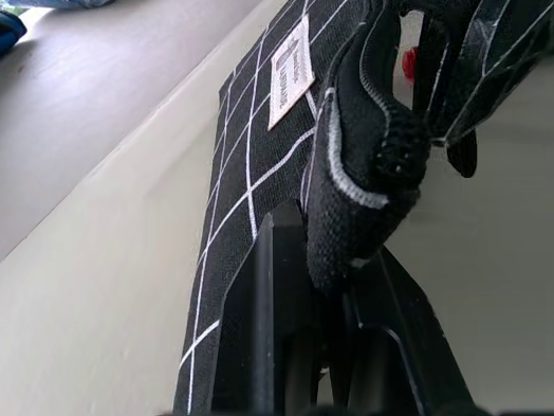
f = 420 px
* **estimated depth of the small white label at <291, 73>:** 15 centimetres
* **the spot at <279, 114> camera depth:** 15 centimetres
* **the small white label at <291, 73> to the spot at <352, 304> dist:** 11 centimetres
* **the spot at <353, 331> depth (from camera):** 6 centimetres
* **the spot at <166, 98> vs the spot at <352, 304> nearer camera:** the spot at <352, 304>
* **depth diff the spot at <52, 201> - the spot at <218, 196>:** 8 centimetres
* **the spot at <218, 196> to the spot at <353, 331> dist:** 11 centimetres
